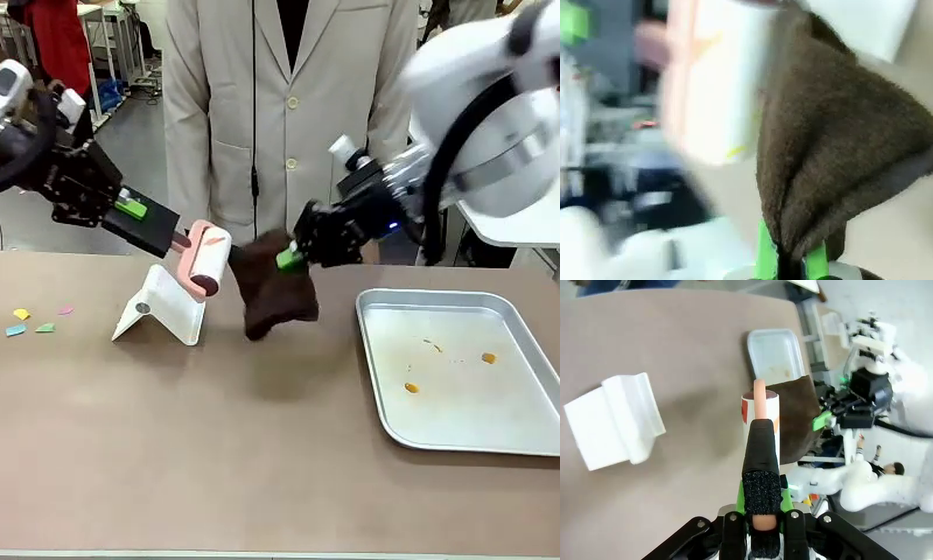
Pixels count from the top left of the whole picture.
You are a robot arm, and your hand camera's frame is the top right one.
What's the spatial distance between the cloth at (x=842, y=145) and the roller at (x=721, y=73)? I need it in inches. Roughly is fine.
Around 4 in.
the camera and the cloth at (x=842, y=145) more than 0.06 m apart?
Yes.
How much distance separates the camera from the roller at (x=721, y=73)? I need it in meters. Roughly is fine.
Around 0.21 m.
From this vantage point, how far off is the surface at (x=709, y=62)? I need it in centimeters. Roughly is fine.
Around 21 cm.
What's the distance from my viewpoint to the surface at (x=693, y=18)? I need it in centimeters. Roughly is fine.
Around 21 cm.
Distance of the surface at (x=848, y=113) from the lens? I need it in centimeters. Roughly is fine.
Around 12 cm.
